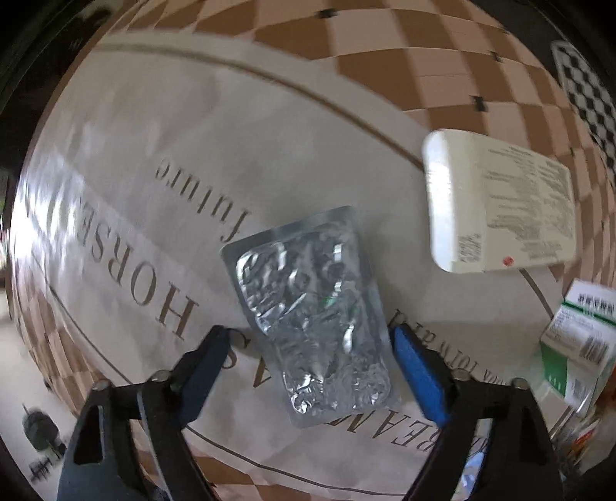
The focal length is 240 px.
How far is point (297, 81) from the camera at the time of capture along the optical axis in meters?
0.139

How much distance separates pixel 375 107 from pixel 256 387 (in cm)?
23.0

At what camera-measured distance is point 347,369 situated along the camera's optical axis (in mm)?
148

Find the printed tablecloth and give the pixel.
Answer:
[126, 162]

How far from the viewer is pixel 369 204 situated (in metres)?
0.145

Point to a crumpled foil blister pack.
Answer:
[312,311]

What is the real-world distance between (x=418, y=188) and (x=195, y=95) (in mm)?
190

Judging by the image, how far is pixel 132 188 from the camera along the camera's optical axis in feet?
0.489

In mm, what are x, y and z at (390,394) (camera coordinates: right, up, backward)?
(61, -99, -151)

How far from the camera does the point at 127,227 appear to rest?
15.2cm

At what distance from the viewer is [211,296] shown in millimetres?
155

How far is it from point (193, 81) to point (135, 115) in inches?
2.63

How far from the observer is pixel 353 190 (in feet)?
0.471

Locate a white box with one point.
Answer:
(497, 204)

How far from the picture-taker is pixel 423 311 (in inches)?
6.00

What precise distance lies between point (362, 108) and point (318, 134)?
0.040m

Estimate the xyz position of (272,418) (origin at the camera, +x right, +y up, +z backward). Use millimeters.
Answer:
(-31, -130, -165)
